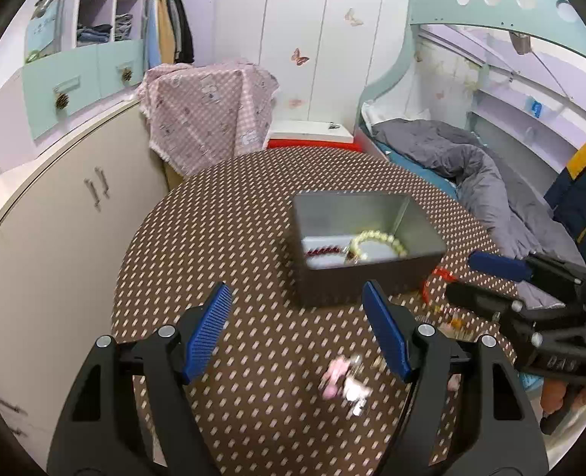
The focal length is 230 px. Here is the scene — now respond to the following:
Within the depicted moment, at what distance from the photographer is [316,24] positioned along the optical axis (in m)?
1.059

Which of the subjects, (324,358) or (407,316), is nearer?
(407,316)

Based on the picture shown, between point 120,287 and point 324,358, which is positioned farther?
point 120,287

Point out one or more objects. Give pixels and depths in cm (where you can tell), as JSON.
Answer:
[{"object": "small pink charm", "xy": [335, 373], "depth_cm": 16.4}, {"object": "pale green bead bracelet", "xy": [379, 238]}, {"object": "dark red bead bracelet", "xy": [323, 250]}, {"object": "dotted tablecloth", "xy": [227, 233], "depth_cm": 27.4}]

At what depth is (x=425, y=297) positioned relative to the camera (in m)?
0.221

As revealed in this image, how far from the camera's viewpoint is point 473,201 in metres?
0.731

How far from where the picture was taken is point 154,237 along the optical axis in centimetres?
25.7

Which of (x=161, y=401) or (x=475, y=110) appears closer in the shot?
(x=161, y=401)

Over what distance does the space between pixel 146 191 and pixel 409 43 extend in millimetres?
1937

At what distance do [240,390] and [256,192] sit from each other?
0.264 metres

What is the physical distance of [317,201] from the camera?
0.778 ft

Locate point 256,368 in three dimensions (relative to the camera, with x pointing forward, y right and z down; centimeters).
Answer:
(16.8, -3.0, 10.6)

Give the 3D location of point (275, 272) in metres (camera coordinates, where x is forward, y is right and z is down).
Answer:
(0.239, -0.017, 0.036)

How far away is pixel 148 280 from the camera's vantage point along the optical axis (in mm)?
213

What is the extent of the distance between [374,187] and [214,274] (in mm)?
291

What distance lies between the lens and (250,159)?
40.9 centimetres

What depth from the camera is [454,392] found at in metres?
0.145

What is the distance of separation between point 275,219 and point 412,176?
1.016ft
